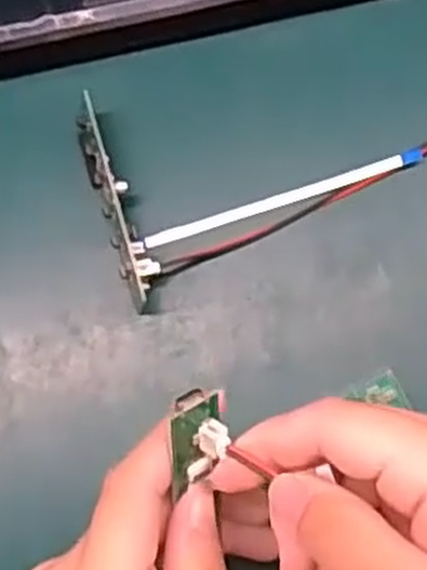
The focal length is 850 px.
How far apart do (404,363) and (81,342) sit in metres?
0.124

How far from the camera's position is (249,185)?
0.339 metres

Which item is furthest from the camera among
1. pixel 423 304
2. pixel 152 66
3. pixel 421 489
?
pixel 152 66

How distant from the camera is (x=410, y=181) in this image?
1.080ft

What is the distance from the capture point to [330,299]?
32.3 cm

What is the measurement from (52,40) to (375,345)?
0.171m

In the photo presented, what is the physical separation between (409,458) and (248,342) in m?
0.126

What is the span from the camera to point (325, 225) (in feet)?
1.081

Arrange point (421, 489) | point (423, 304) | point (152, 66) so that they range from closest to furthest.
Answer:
point (421, 489), point (423, 304), point (152, 66)

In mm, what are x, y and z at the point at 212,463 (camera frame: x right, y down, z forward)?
(0, 51, 243)

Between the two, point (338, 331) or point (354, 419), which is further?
point (338, 331)

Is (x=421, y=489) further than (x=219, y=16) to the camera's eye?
No

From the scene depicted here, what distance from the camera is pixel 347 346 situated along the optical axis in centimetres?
32.0

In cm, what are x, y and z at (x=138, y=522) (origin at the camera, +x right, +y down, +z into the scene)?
(-2.0, 6.3, 22.6)

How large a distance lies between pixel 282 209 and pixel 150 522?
5.83 inches

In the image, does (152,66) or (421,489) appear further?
(152,66)

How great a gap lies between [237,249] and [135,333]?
0.051 m

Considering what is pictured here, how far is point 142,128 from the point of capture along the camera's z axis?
1.153ft

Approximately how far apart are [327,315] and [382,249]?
0.033m

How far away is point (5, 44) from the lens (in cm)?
33.4

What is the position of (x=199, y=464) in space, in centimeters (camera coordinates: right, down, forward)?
(-0.4, 5.1, 24.2)

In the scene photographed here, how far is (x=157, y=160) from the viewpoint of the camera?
1.135 feet

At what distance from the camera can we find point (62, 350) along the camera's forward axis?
331mm
